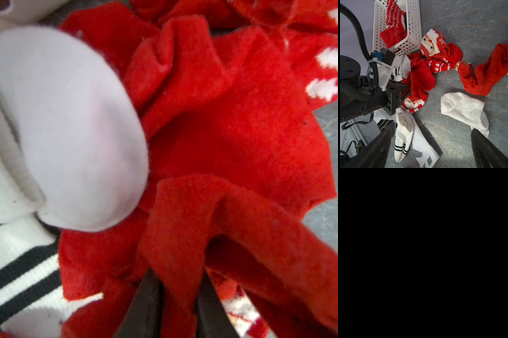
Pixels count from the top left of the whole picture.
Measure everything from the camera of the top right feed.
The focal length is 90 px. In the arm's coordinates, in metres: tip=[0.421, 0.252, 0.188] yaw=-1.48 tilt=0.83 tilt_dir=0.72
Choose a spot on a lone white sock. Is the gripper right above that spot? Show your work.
Lone white sock: at (462, 107)
Going straight down, the gripper lands at: (465, 115)
Offset right in the image ≈ -0.007 m
Offset up in the image ≈ 0.016 m
Image right, in the arm's axes = (cos(yaw), sin(yaw)) = (cos(-1.48), sin(-1.48)) = (0.091, -0.996)
Image up, in the arm's axes = (-sin(yaw), cos(yaw)) = (0.996, 0.091)
Move = offset right × image right + offset up × image up = -0.007 × (0.091, -0.996) + 0.016 × (0.996, 0.091) = (0.015, 0.008) m
Target = tip + move = (0.421, 0.252) + (0.015, 0.008) = (0.436, 0.260) m
Distance to move = √(0.015² + 0.008²) = 0.017 m
Lined up (within 0.02 m)? 0.017 < 0.02, so yes
